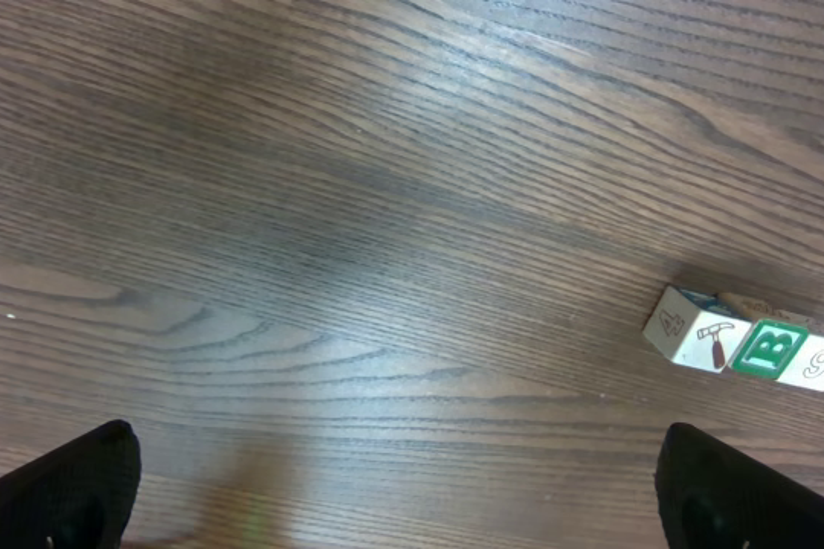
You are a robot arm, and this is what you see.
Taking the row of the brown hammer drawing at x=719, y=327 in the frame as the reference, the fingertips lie below it.
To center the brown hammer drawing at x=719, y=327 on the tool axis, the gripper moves 15.8 cm right and 5.4 cm down.
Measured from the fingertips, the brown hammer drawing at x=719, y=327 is 21.2 cm away.
